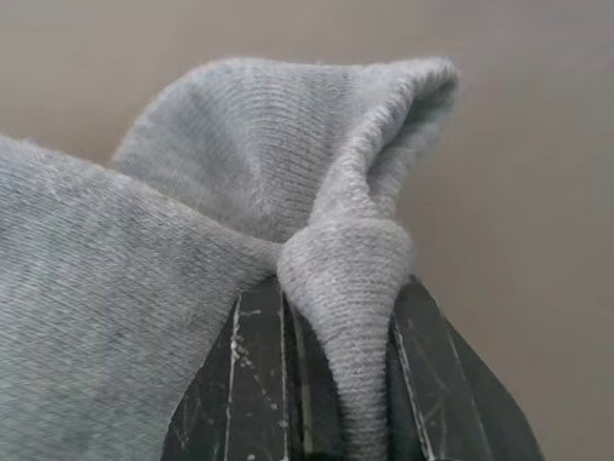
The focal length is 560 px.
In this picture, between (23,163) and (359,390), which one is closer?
(359,390)

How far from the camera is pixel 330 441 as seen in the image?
0.195 feet

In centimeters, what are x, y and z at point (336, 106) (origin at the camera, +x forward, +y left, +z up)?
(10.5, -0.5, 2.3)

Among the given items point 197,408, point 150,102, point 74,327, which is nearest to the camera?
point 197,408

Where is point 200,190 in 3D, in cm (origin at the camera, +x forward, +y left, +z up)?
(10.6, 2.0, 0.8)

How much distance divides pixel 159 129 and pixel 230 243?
0.027m

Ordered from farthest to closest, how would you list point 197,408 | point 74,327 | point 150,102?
point 150,102 → point 74,327 → point 197,408

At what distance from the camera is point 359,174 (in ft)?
0.283

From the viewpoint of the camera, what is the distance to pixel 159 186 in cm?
10.4

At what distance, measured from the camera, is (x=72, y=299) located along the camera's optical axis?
0.085 meters

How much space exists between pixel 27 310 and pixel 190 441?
0.039m

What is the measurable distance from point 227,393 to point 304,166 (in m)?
0.050

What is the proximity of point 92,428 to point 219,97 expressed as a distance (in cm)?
6.3

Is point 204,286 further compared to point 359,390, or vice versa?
point 204,286

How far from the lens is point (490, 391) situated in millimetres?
64

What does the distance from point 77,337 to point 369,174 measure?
0.170ft

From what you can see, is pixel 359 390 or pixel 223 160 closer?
pixel 359 390

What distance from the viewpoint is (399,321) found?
2.77 inches

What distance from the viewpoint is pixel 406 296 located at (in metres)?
0.075

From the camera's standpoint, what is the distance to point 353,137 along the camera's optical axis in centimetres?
9.4

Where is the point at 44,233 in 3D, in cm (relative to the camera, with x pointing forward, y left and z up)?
(8.9, 4.2, 0.0)

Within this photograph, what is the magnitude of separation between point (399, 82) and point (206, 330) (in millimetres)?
54

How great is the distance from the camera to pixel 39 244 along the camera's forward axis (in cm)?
8.8
